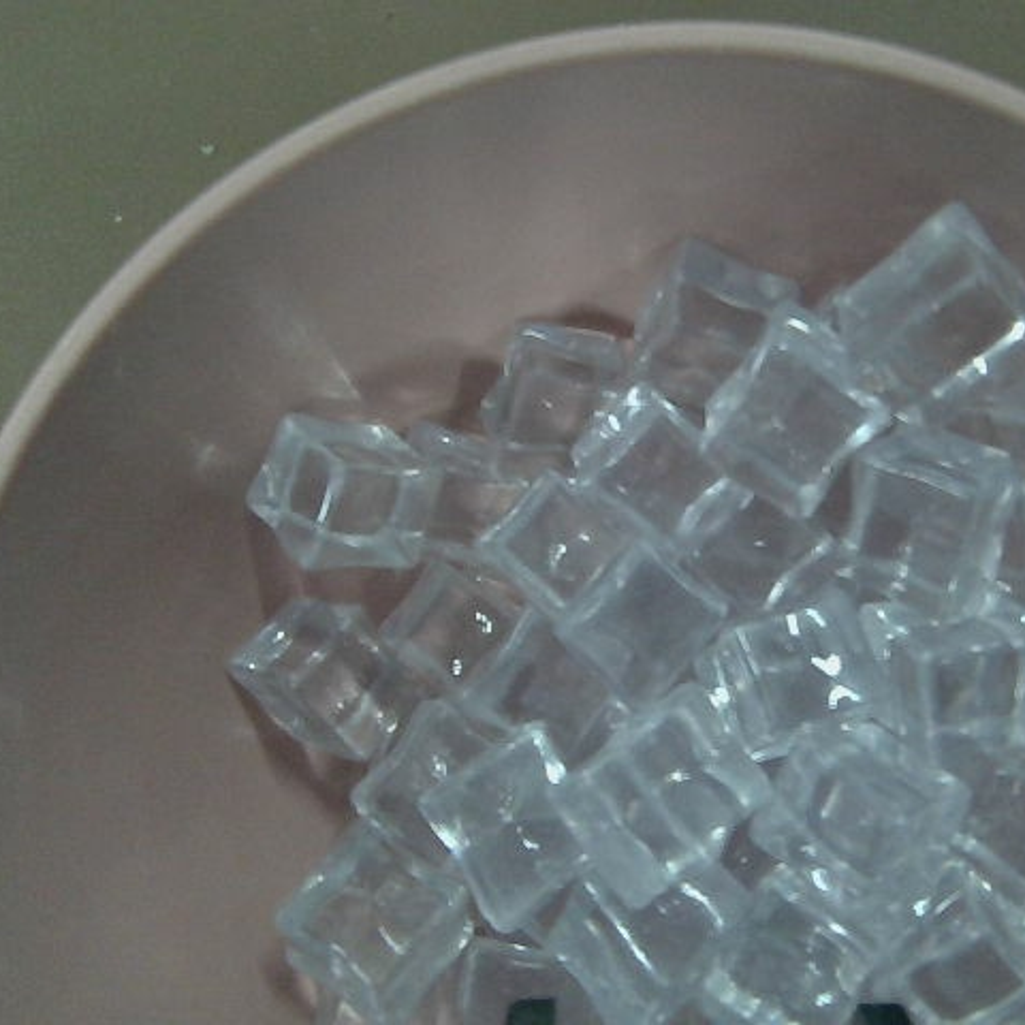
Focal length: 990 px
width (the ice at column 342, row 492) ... 29 mm
